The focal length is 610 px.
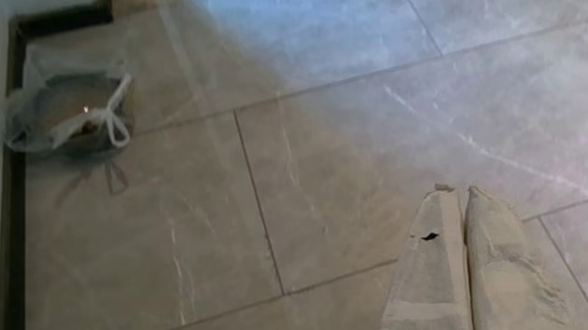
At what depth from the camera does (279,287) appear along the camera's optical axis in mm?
899

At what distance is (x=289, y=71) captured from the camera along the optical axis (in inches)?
48.01

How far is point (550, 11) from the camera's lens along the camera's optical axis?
123.8 cm

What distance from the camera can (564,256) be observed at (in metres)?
0.849

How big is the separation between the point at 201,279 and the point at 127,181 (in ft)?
0.823

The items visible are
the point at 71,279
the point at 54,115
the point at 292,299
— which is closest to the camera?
the point at 292,299

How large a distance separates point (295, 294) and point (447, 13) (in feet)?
2.337

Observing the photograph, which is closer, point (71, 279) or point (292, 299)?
point (292, 299)

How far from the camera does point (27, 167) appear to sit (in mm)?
1145

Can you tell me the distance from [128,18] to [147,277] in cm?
67.2

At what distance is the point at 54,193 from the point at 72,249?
130mm

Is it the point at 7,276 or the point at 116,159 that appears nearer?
the point at 7,276

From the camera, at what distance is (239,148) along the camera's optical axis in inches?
43.31

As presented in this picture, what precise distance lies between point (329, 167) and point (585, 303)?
46.9cm

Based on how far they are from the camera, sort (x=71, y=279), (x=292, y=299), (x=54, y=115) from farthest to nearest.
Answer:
1. (x=54, y=115)
2. (x=71, y=279)
3. (x=292, y=299)

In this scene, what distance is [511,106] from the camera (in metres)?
1.072

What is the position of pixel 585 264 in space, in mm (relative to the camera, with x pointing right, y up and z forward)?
(431, -145, 835)

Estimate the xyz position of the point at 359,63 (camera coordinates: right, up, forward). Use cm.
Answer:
(13.1, 19.5, 120.8)

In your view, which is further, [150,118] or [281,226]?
[150,118]

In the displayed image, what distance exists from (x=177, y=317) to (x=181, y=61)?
574mm

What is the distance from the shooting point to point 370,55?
1221mm

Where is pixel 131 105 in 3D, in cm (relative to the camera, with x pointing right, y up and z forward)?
(-29.2, 10.3, 120.7)

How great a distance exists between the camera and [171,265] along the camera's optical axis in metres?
0.957
